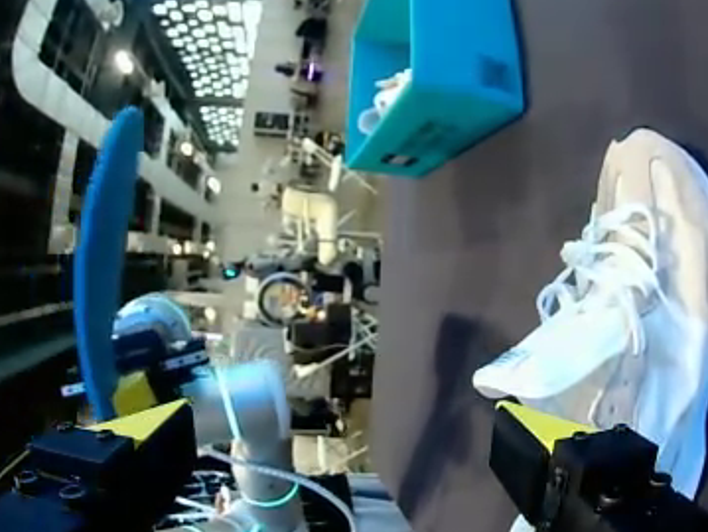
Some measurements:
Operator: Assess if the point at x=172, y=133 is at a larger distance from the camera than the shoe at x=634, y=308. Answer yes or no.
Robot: Yes
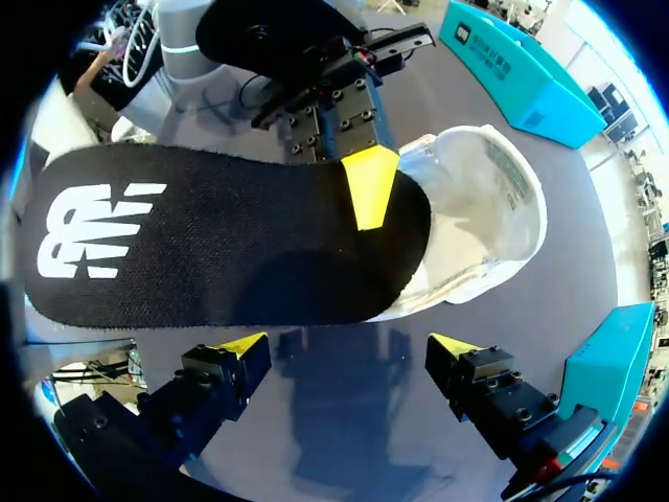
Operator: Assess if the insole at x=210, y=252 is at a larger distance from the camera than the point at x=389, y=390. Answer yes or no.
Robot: No
